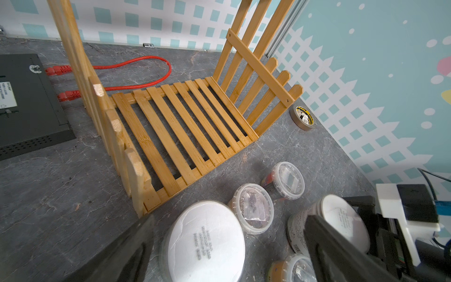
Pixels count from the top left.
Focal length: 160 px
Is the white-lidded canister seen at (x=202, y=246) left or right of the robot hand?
Hmm, left.
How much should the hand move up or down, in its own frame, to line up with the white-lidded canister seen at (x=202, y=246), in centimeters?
Move 7.5 cm down.
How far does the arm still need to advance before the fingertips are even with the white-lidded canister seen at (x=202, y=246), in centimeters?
About 3.2 cm, forward only.
